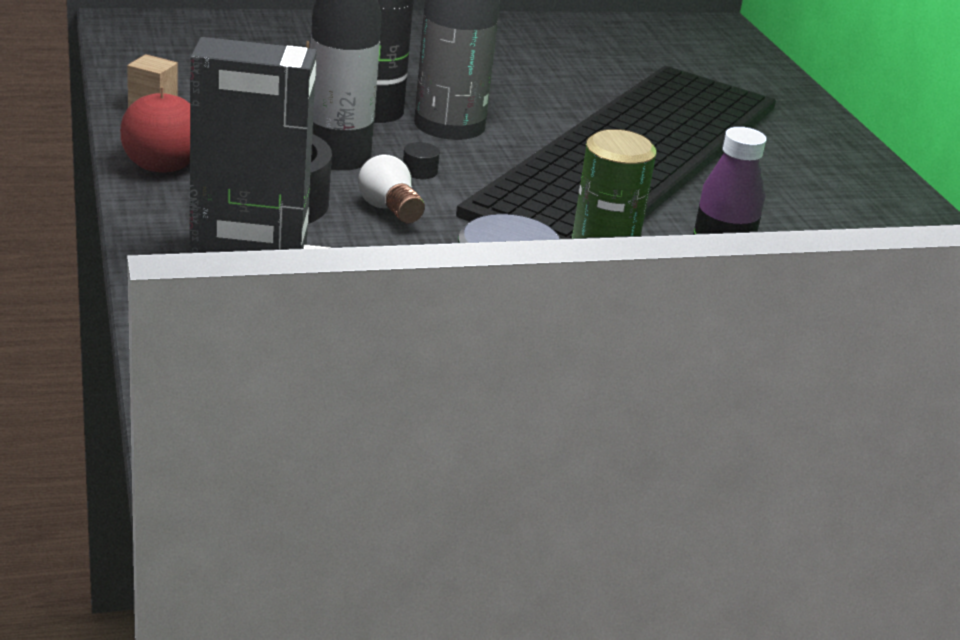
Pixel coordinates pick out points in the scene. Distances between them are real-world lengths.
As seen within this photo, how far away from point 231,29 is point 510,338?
3.371 ft

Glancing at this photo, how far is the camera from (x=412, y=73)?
1.555 meters

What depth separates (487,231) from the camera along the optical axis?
1200 millimetres

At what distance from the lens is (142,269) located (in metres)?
0.614

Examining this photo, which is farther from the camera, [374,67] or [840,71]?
[840,71]

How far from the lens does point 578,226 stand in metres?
1.160

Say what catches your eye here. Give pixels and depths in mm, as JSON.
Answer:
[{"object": "box", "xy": [250, 145], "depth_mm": 1132}, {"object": "keyboard", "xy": [646, 109], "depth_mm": 1495}]

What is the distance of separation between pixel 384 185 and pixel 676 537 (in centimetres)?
56.9

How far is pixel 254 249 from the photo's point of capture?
117.8 centimetres

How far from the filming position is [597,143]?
112.8 centimetres

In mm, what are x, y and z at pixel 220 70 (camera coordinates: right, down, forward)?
(-191, -184, 1101)

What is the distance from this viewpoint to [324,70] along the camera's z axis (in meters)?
1.299

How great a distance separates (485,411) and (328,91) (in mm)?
676

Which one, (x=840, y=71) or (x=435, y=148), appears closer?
(x=435, y=148)

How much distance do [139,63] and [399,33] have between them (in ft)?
0.793

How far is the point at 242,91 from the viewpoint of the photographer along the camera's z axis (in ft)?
3.638

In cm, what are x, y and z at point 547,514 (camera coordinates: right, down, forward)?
(3.3, 9.5, 73.5)

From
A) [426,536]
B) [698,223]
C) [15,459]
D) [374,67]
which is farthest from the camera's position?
[15,459]
